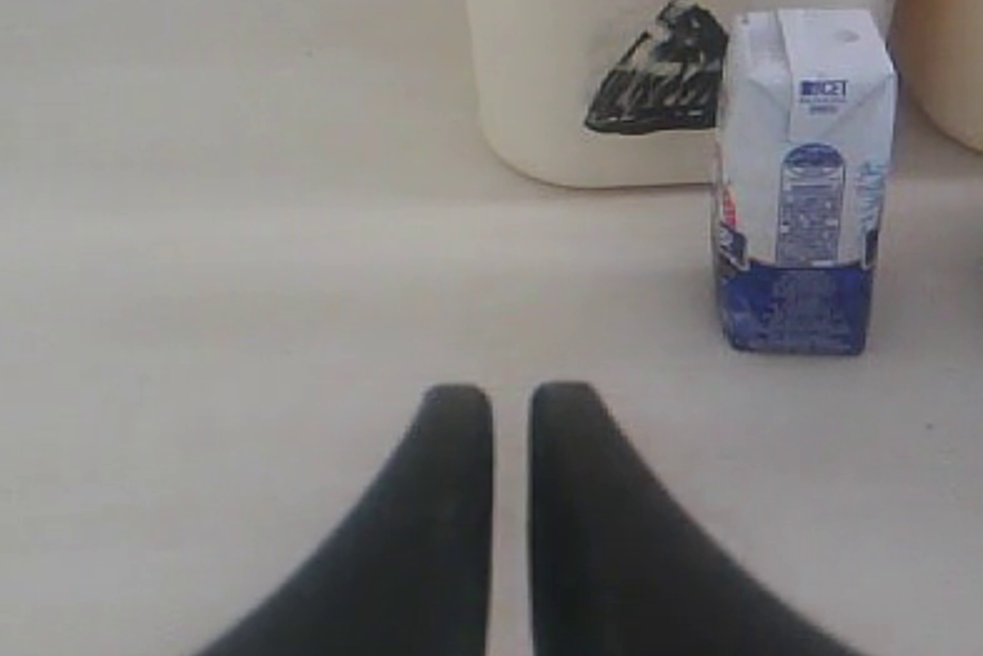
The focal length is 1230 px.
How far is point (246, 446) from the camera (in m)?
0.38
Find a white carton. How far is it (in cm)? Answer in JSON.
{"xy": [811, 81], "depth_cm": 34.5}
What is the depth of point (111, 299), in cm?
44.4
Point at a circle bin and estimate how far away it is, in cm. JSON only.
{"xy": [601, 61], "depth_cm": 44.6}
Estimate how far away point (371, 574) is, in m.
0.08
